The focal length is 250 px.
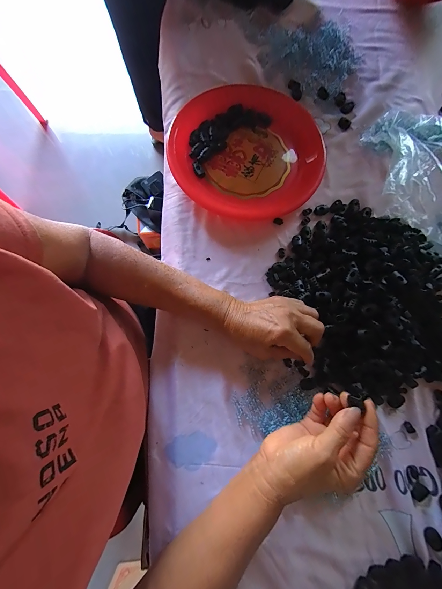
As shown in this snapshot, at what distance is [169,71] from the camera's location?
461 millimetres

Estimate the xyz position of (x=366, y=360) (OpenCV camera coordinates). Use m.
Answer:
(0.202, 0.092, 0.345)

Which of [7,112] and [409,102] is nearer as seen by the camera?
[409,102]

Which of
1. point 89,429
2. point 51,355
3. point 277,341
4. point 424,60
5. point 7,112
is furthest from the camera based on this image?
point 7,112

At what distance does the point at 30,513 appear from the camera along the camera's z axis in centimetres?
17.1

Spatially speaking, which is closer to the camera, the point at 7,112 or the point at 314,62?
the point at 314,62

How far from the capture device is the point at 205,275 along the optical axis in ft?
1.29

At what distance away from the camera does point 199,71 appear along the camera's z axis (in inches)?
18.17

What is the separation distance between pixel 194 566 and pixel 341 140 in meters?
0.64

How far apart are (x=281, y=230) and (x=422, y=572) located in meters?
0.48

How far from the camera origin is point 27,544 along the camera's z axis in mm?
181

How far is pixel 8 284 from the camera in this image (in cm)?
19.2

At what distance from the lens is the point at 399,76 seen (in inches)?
19.07

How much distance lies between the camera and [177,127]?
410 millimetres

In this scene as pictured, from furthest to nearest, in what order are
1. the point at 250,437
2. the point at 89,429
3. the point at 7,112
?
the point at 7,112 → the point at 250,437 → the point at 89,429

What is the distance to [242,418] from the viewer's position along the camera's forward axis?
0.35m

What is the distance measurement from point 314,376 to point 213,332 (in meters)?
0.16

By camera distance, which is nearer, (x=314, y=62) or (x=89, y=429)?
(x=89, y=429)

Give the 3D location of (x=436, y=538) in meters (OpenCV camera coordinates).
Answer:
(0.277, 0.315, 0.320)

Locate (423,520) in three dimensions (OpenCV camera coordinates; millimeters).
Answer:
(267, 297, 327)

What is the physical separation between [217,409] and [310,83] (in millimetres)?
596

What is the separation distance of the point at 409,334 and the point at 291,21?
0.63 meters

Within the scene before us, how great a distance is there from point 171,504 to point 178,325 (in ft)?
0.78
